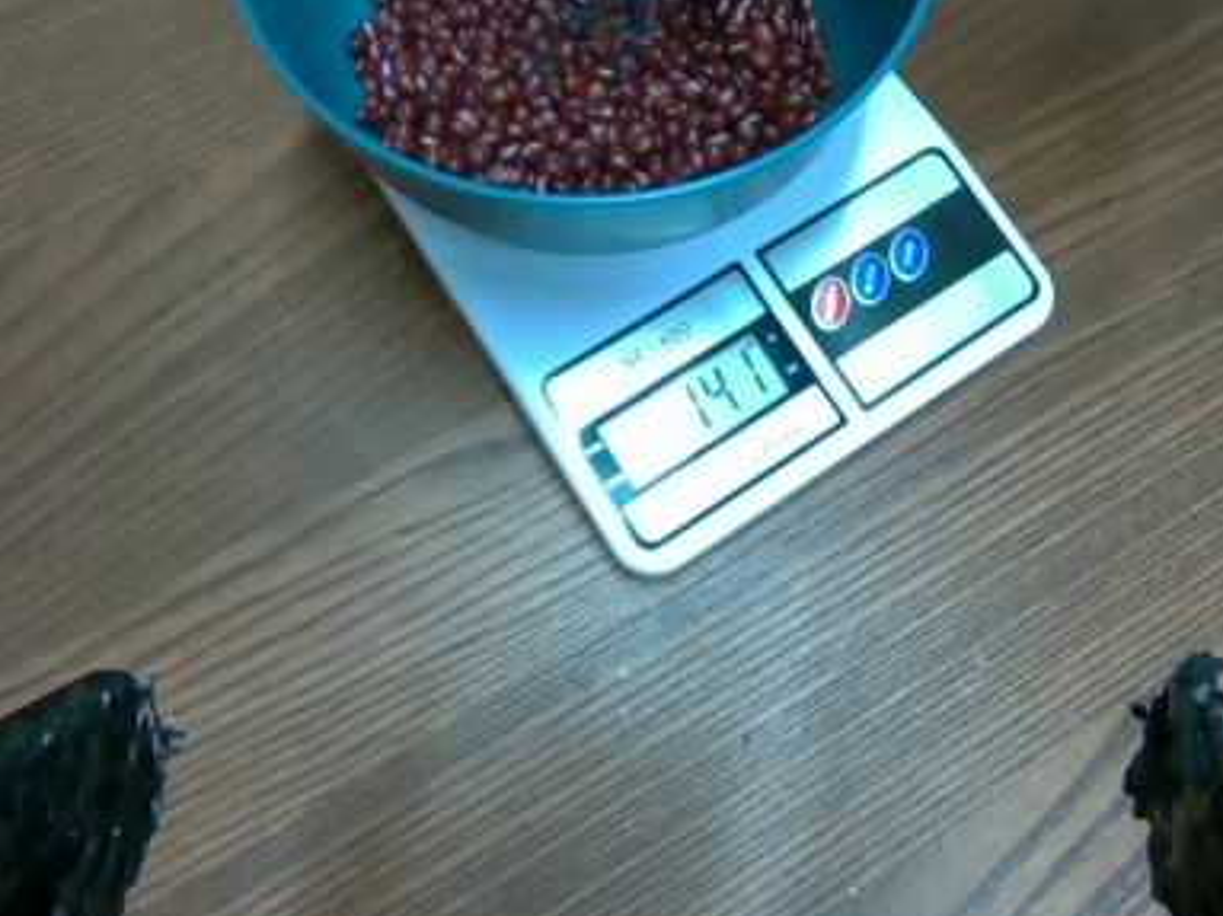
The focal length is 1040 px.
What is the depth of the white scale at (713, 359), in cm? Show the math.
Real span ≈ 15.2 cm
Edge pixels: (511, 395), (937, 124)
Span in the image = √((937 - 511)² + (395 - 124)²) = 505 px
Depth = focal length · real span / span in the image = 1040 · 15.2 / 505 = 31.3 cm
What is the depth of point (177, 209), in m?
0.324
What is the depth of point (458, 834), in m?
0.266
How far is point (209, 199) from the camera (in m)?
0.325
